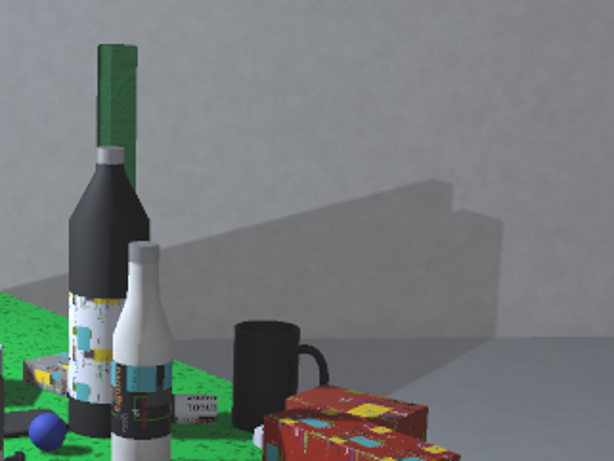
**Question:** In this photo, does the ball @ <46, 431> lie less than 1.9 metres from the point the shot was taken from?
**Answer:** yes

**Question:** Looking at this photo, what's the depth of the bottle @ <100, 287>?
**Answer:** 1.38 metres

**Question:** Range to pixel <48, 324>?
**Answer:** 1.92 metres

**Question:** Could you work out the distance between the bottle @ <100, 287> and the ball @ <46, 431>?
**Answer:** 0.16 metres

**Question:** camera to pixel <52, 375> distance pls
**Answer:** 1.57 metres

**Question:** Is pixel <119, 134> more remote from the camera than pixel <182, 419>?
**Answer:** yes

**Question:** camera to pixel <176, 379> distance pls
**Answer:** 1.66 metres

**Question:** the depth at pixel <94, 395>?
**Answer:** 1.40 metres

